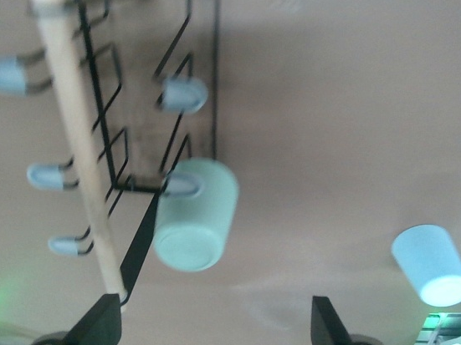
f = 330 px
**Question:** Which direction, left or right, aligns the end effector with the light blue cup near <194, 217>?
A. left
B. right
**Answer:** A

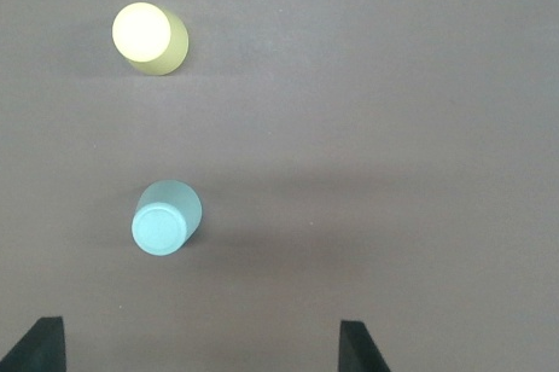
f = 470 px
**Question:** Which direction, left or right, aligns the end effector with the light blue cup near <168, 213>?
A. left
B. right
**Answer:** A

